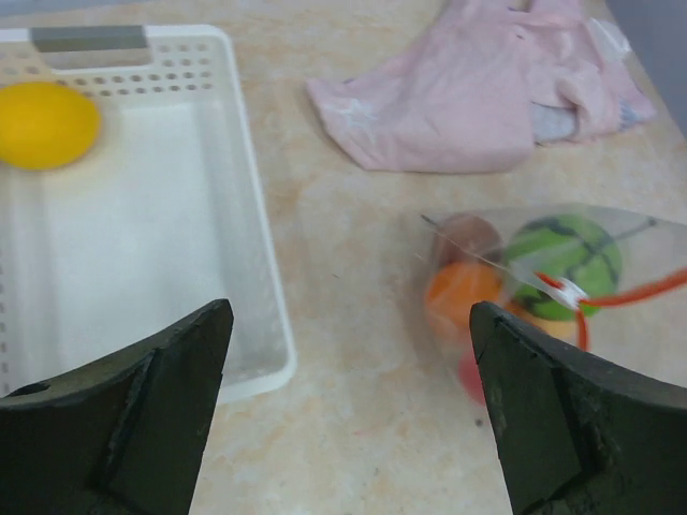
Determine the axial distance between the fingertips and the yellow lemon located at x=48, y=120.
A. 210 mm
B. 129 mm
A

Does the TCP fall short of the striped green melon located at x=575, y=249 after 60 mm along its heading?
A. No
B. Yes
B

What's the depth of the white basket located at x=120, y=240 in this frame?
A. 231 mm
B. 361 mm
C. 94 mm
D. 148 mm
B

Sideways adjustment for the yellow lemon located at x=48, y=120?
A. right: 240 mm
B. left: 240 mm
B

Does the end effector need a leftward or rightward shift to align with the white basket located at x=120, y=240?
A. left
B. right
A

